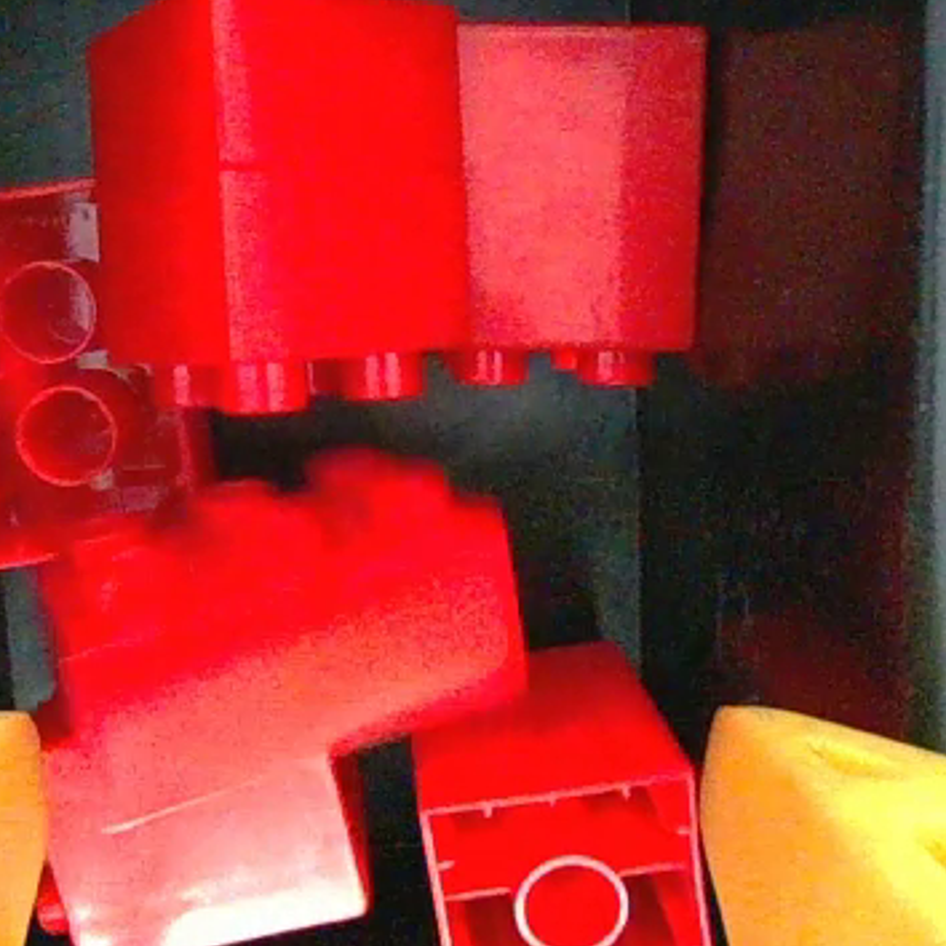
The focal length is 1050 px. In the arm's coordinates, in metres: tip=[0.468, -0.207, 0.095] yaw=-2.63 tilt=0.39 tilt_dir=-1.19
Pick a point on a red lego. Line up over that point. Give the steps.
Red lego: at (554, 797)
Where the gripper would land: (357, 648)
Offset right in the image ≈ 0.023 m
Offset up in the image ≈ -0.016 m
Image right, in the arm's axes = (cos(yaw), sin(yaw)) = (cos(-2.63), sin(-2.63)) = (-0.872, -0.490)
Image up, in the arm's axes = (-sin(yaw), cos(yaw)) = (0.490, -0.872)
Move = offset right × image right + offset up × image up = 0.023 × (-0.872, -0.490) + (-0.016) × (0.490, -0.872) = (-0.028, 0.003) m
New position = tip + move = (0.468, -0.207) + (-0.028, 0.003) = (0.440, -0.204) m
Distance to move = √((-0.028)² + 0.003²) = 0.028 m
Lined up before the move (within 0.02 m)? 0.028 ≥ 0.02, so no
